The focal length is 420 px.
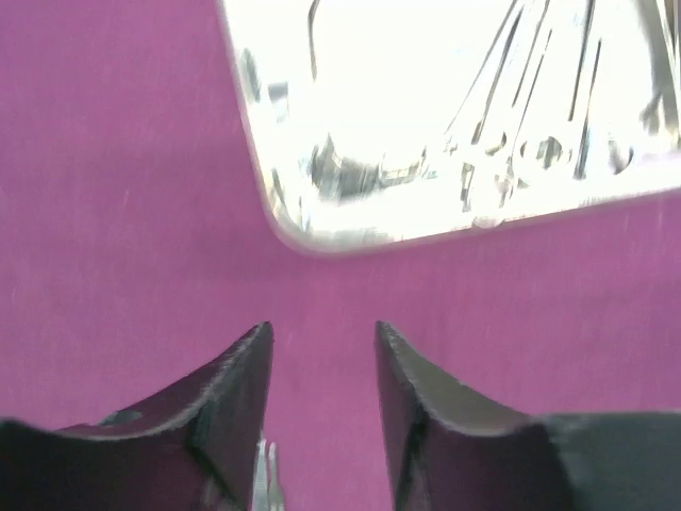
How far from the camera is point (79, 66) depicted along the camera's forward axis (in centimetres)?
20.2

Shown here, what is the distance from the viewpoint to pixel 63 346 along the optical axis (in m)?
0.240

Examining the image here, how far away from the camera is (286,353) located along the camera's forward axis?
240 millimetres

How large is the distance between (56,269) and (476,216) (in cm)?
23.1

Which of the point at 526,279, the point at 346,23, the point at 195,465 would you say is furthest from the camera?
the point at 526,279

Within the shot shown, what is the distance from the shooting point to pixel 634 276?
0.228 m

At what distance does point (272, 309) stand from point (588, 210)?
0.179 m

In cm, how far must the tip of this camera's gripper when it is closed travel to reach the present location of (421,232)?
9.5

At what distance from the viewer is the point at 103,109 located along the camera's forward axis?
0.207 metres

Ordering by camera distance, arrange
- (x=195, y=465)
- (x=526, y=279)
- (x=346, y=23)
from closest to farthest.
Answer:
(x=195, y=465)
(x=346, y=23)
(x=526, y=279)

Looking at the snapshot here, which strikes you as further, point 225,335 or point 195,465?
point 225,335

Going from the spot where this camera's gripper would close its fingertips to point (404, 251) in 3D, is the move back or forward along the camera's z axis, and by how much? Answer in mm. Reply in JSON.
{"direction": "forward", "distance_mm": 76}

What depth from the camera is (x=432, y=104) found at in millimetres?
205

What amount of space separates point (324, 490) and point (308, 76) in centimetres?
24.6

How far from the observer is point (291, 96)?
0.671 feet

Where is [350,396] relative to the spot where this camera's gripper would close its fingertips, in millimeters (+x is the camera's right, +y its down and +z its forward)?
(10, 58, 99)

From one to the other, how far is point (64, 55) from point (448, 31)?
18.7cm

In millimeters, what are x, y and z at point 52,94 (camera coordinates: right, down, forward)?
(-148, -82, 205)

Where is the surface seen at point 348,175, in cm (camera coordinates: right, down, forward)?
(0.1, -4.3, 21.4)

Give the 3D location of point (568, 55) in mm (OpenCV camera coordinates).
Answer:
(108, -99, 199)

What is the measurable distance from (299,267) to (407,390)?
0.484 feet

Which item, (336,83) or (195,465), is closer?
(195,465)

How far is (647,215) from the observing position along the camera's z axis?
8.63 inches

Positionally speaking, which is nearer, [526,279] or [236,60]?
[236,60]

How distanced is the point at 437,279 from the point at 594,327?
96mm

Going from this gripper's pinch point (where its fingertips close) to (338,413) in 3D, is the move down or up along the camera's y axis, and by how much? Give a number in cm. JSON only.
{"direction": "down", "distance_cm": 6.9}

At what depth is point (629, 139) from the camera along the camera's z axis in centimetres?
20.9
